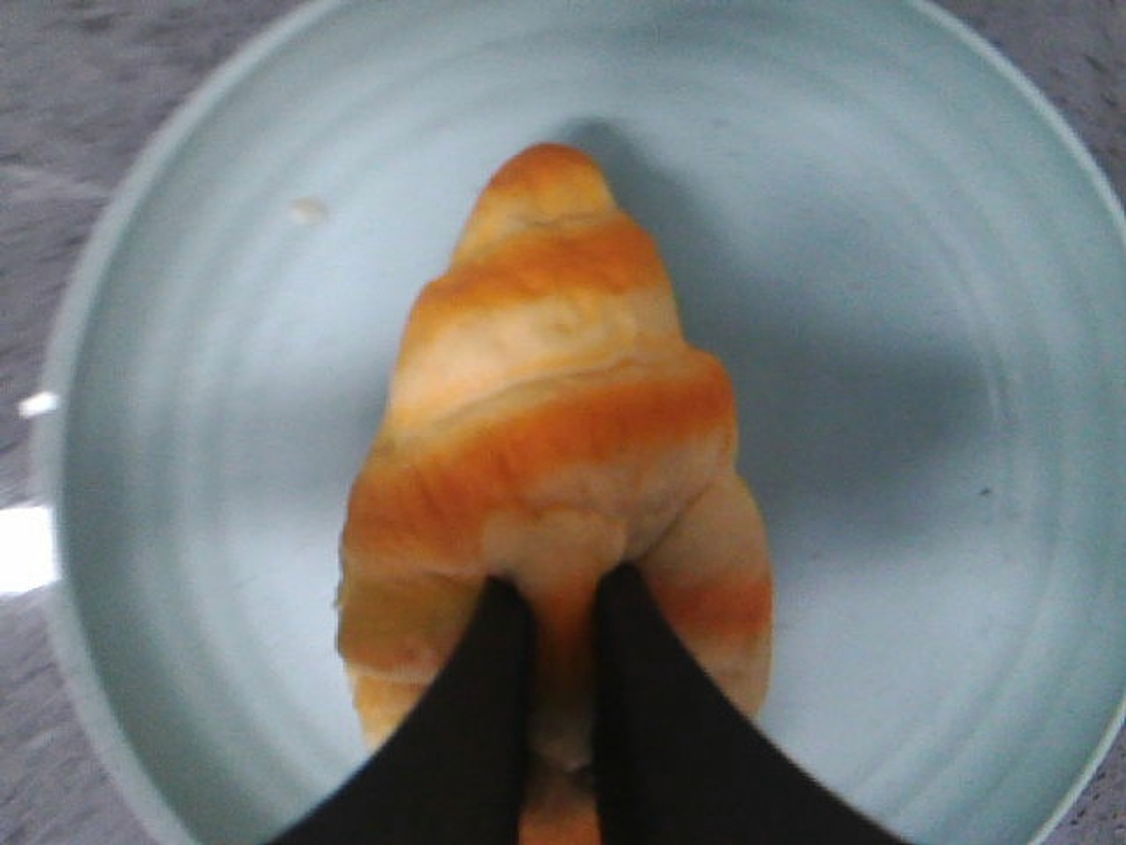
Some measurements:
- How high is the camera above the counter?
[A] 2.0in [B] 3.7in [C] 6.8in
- [C]
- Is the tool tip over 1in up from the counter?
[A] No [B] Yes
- [B]
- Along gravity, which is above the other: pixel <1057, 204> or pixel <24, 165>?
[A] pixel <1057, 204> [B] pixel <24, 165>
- [A]
